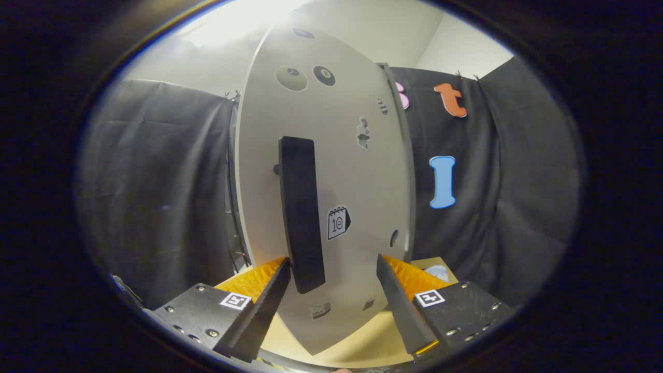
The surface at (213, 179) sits 33.7 in from the camera.
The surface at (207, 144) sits 31.5 in from the camera.
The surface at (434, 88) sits 27.2 in from the camera.
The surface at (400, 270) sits 4.5 in from the camera.
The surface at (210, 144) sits 32.3 in from the camera.
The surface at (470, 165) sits 28.9 in from the camera.
